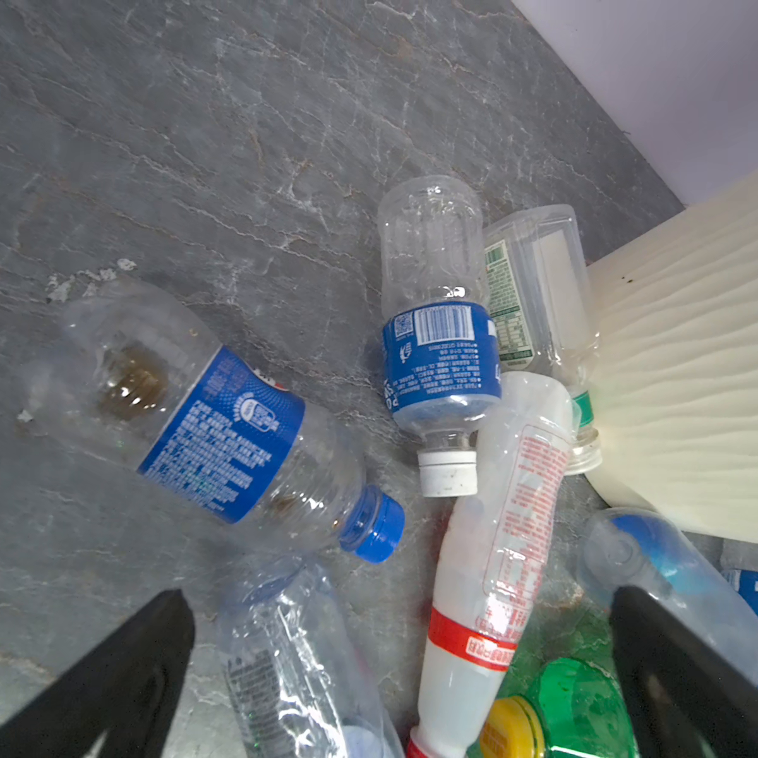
Which side of the frame must the white cap at pixel (445, 467) be shifted toward so it is in line with the gripper? left
Centring the green bottle horizontally in the frame: does it need to travel right or left? left
The green bottle is the goal: which vertical direction on screen gets the white cap at pixel (445, 467) there? down
